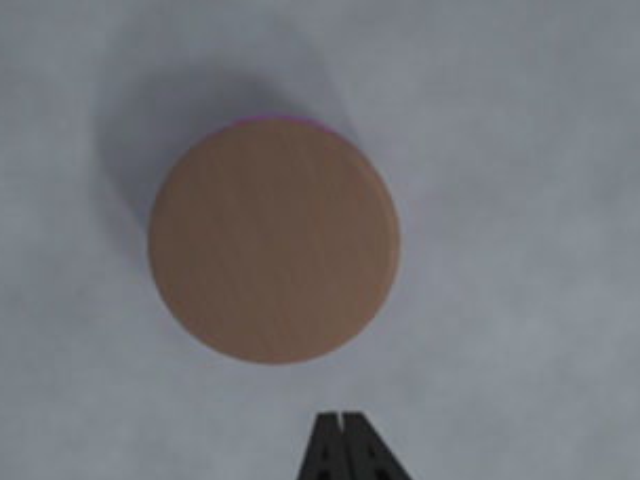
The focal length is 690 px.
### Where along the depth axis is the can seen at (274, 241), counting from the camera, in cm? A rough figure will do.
About 22 cm

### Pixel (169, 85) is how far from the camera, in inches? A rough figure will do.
About 10 in

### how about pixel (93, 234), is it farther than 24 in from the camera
No

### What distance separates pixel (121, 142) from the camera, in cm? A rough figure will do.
About 25 cm

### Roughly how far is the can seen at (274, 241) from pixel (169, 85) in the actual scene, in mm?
About 71 mm

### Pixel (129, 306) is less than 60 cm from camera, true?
Yes

